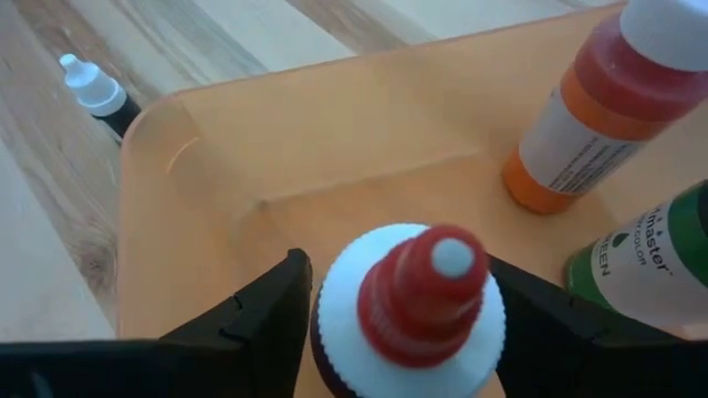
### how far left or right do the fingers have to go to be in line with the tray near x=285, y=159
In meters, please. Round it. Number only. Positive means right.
-0.04

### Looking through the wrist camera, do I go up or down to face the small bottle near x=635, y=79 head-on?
up

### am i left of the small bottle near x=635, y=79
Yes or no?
yes

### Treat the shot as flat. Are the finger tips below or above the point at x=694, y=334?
above

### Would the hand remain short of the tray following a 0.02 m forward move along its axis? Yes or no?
yes

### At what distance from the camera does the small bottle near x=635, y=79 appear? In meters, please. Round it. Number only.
0.09

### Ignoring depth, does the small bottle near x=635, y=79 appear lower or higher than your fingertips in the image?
higher

